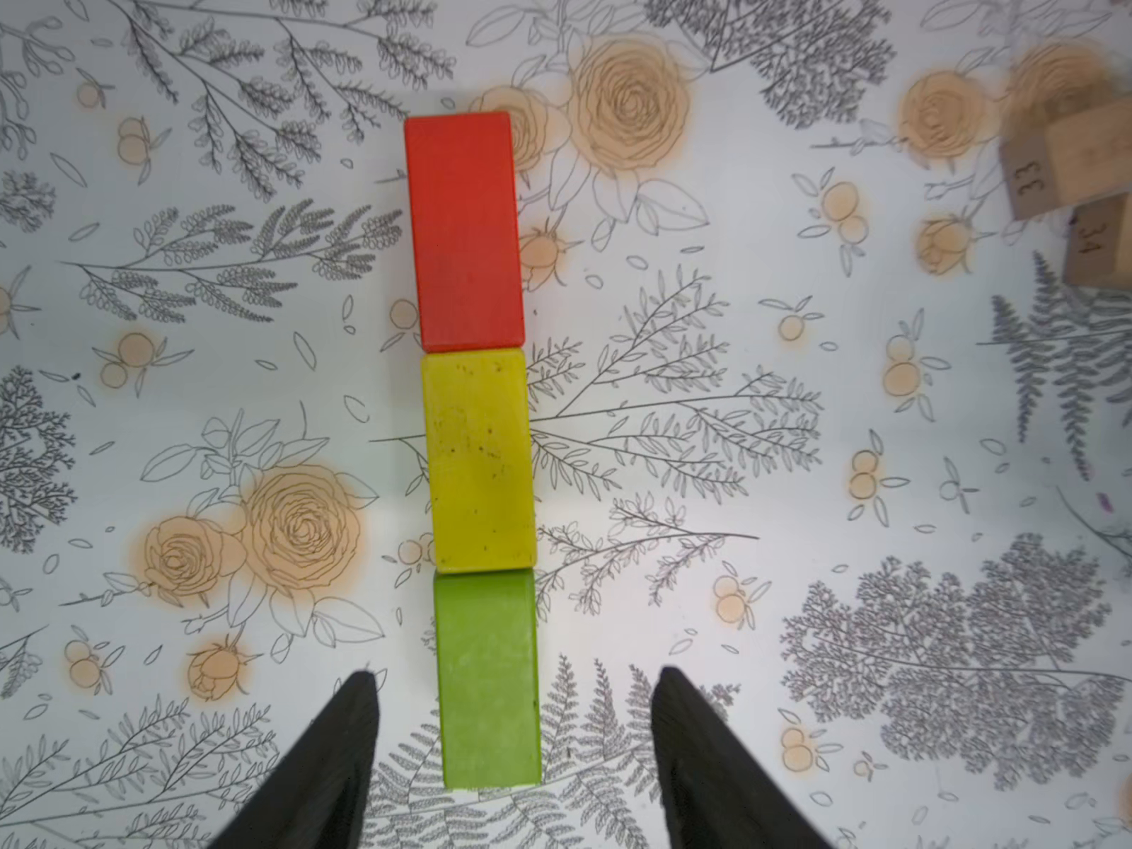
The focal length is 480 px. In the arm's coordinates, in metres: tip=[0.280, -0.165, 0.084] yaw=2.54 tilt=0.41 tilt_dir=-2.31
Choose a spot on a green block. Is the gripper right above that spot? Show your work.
Green block: pixel (484, 603)
Spot straight below the gripper: (499, 598)
Offset right in the picture ~ -0.004 m
Offset up in the picture ~ -0.001 m
Picture right, in the arm's axes = (cos(yaw), sin(yaw)) = (cos(2.54), sin(2.54)) = (-0.824, 0.566)
Picture up, in the arm's axes = (-sin(yaw), cos(yaw)) = (-0.566, -0.824)
Move = offset right * picture right + offset up * picture up = -0.004 * (-0.824, 0.566) + (-0.001) * (-0.566, -0.824) = (0.004, -0.001) m
Goal = tip + move = (0.280, -0.165) + (0.004, -0.001) = (0.284, -0.166) m
Distance to move = sqrt(0.004**2 + (-0.001)**2) = 0.004 m
Lined up (within 0.02 m)? 0.004 < 0.02, so yes
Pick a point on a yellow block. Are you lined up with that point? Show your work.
Yellow block: pixel (475, 381)
Spot straight below the gripper: (499, 598)
Offset right in the picture ~ -0.006 m
Offset up in the picture ~ 0.059 m
Picture right, in the arm's axes = (cos(yaw), sin(yaw)) = (cos(2.54), sin(2.54)) = (-0.824, 0.566)
Picture up, in the arm's axes = (-sin(yaw), cos(yaw)) = (-0.566, -0.824)
Move = offset right * picture right + offset up * picture up = -0.006 * (-0.824, 0.566) + 0.059 * (-0.566, -0.824) = (-0.028, -0.052) m
Goal = tip + move = (0.280, -0.165) + (-0.028, -0.052) = (0.252, -0.217) m
Distance to move = sqrt((-0.028)**2 + (-0.052)**2) = 0.059 m
Lined up (within 0.02 m)? 0.059 >= 0.02, so no
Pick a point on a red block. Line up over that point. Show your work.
Red block: pixel (460, 166)
Spot straight below the gripper: (499, 598)
Offset right in the picture ~ -0.010 m
Offset up in the picture ~ 0.113 m
Picture right, in the arm's axes = (cos(yaw), sin(yaw)) = (cos(2.54), sin(2.54)) = (-0.824, 0.566)
Picture up, in the arm's axes = (-sin(yaw), cos(yaw)) = (-0.566, -0.824)
Move = offset right * picture right + offset up * picture up = -0.010 * (-0.824, 0.566) + 0.113 * (-0.566, -0.824) = (-0.056, -0.099) m
Goal = tip + move = (0.280, -0.165) + (-0.056, -0.099) = (0.224, -0.264) m
Distance to move = sqrt((-0.056)**2 + (-0.099)**2) = 0.114 m
Already lined up (within 0.02 m)? 0.114 >= 0.02, so no
